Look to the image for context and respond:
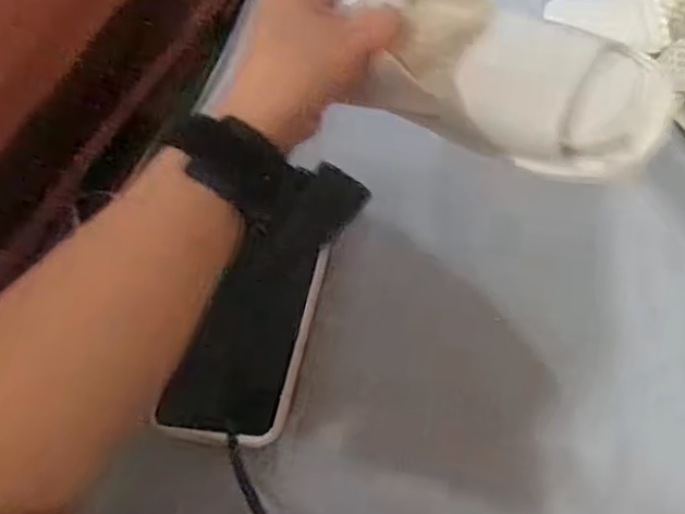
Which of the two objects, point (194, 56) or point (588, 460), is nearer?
point (588, 460)

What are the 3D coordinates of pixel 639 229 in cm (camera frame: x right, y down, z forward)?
(22.2, -2.0, 47.9)

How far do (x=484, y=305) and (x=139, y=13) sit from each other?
357 mm

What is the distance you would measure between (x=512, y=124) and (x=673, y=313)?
7.61 inches

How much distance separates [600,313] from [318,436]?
0.679 feet

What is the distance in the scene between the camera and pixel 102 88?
528 millimetres

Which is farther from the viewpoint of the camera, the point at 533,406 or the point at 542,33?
the point at 533,406

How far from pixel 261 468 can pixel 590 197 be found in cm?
30.2

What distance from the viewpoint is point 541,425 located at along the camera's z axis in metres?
0.43

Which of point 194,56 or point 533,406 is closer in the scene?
point 533,406

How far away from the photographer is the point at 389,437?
441 mm

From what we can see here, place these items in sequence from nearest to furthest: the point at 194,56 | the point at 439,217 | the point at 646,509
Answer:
1. the point at 646,509
2. the point at 439,217
3. the point at 194,56

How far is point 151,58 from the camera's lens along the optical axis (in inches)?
22.26

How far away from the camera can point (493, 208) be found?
520mm

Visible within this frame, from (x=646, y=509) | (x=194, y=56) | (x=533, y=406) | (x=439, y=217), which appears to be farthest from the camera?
(x=194, y=56)

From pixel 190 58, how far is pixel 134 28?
5.7 centimetres

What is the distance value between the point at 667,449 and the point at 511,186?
0.730 feet

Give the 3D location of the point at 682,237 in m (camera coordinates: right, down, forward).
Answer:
(0.250, -0.013, 0.468)

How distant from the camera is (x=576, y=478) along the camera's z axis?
406mm

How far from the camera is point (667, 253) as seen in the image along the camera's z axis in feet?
1.53

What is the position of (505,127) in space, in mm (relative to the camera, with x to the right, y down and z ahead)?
(92, -73, 369)

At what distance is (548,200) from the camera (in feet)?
1.69

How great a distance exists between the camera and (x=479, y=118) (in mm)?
371
